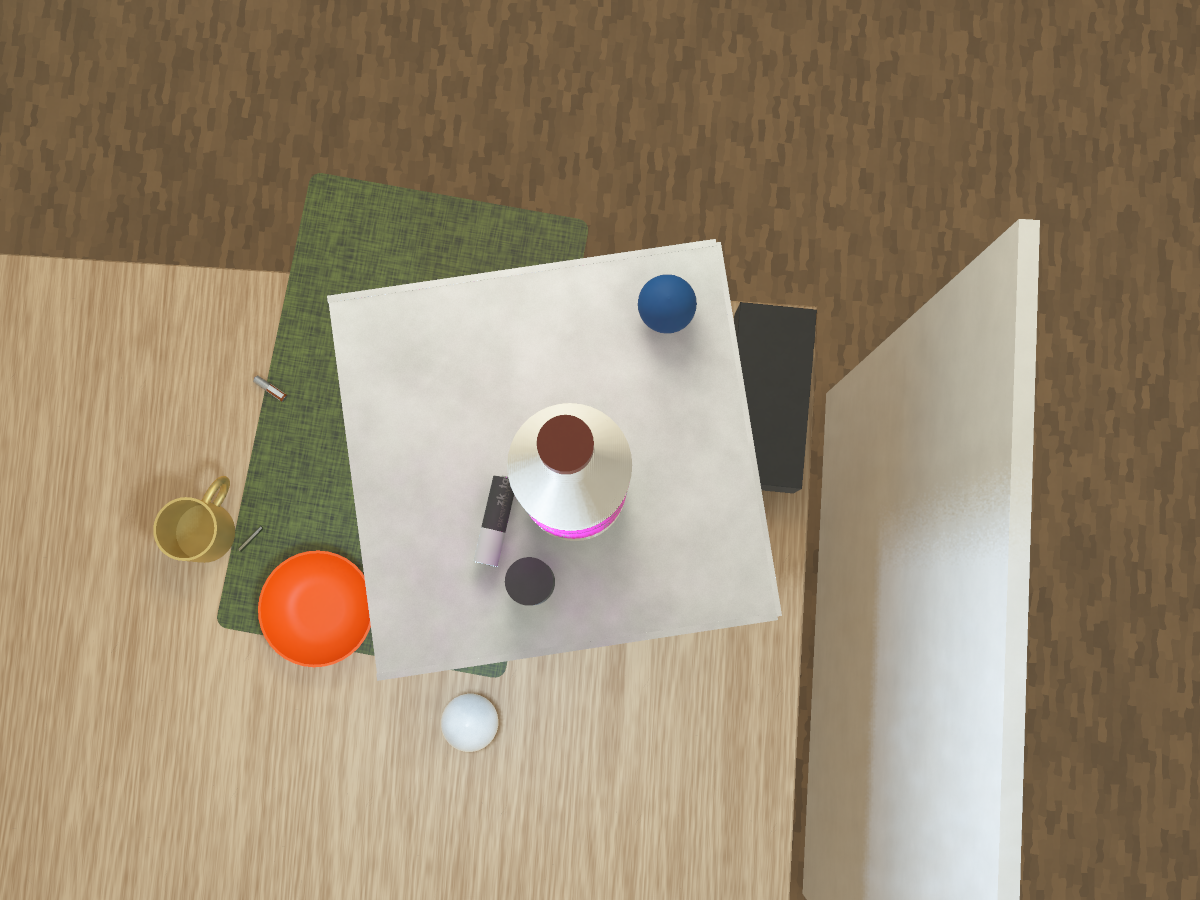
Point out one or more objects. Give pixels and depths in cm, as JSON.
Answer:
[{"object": "mug", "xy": [196, 526], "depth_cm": 162.2}, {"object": "bottle", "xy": [570, 470], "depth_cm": 70.1}]

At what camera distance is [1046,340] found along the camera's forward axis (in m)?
2.38

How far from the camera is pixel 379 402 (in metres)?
1.01

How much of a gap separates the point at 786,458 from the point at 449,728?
1.633 ft

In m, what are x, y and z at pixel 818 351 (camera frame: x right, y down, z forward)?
(0.386, -0.174, 2.376)

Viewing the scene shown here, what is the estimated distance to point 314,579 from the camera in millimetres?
1615

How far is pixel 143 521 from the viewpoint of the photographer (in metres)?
1.63

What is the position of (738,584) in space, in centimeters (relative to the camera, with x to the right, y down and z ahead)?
(10.2, 9.9, 99.5)

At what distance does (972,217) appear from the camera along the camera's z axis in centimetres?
240.4

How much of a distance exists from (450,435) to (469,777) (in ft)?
2.34

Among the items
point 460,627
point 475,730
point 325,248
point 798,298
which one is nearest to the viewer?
point 460,627

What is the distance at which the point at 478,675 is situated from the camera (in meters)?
1.61

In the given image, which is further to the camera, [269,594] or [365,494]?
[269,594]

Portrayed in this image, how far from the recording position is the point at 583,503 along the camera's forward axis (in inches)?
31.05

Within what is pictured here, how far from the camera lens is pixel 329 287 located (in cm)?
165.9

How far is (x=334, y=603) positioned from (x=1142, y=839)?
148.7 cm

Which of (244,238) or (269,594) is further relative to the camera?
(244,238)

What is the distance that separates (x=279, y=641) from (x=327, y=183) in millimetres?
565
